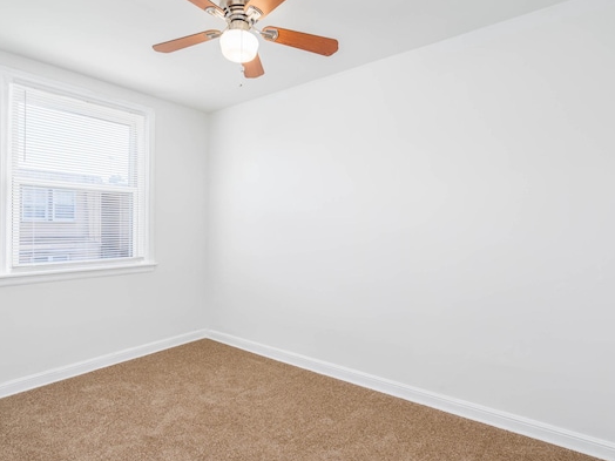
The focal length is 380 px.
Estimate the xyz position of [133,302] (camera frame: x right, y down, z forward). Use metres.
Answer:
(-1.65, 0.68, 3.46)

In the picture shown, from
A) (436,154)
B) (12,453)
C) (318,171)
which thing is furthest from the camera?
(318,171)

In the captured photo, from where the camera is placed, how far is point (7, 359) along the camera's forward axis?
2.62m

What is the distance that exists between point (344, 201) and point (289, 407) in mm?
1615

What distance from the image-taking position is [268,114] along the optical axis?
3.61 meters

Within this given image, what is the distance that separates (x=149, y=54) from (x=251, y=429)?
8.75 ft

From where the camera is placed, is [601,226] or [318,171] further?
[318,171]

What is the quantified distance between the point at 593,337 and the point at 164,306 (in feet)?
11.2

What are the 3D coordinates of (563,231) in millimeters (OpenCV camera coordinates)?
(1454, 8, 2224)

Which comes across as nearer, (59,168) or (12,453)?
(12,453)

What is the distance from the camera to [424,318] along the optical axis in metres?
2.71

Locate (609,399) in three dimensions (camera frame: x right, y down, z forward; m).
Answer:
(1.64, 0.92, 2.12)

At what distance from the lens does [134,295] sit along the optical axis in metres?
3.46

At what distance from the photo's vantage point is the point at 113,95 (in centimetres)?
328

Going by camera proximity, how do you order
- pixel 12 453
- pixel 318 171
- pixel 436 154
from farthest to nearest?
pixel 318 171, pixel 436 154, pixel 12 453

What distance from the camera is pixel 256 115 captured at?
370 cm

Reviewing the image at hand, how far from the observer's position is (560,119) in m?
2.23

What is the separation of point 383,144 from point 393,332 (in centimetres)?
142

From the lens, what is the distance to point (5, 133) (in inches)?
103

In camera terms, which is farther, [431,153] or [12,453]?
[431,153]

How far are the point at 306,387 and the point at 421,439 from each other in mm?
961

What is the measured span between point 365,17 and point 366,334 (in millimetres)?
2218

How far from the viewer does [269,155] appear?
3603 millimetres
